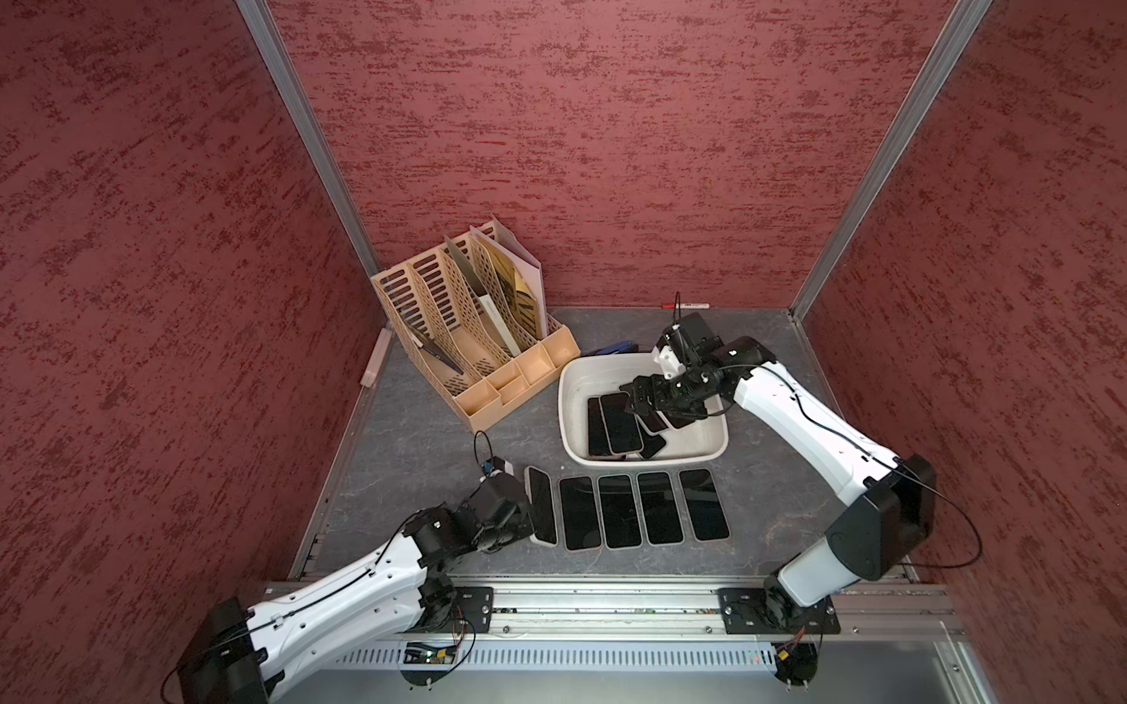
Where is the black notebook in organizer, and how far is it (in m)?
(429, 344), 1.125 m
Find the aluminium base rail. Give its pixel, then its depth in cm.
(529, 627), 74.8 cm
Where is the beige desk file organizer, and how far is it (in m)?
(461, 304), 1.074 m
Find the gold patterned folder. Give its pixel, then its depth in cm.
(524, 288), 92.7 cm
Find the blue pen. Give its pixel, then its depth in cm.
(626, 345), 112.4 cm
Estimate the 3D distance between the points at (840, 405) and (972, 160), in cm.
59.0
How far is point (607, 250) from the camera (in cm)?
112.2
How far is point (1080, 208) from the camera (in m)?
0.57
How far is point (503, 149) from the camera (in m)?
0.91
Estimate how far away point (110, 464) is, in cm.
51.3
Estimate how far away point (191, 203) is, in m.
0.62
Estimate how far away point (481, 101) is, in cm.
83.6
